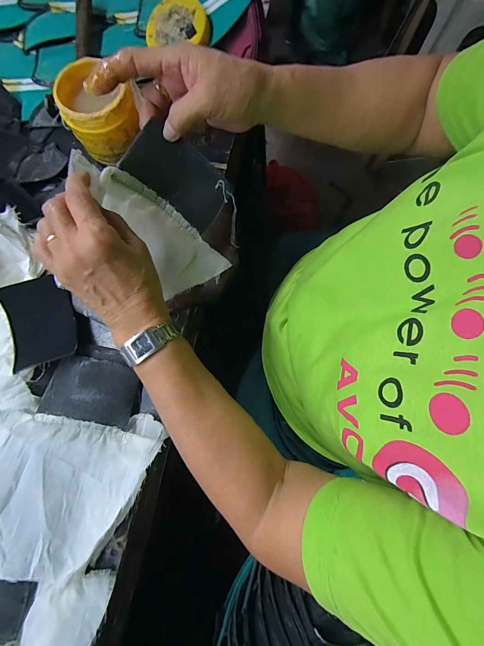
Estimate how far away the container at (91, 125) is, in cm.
37.7
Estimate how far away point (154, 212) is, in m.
0.301
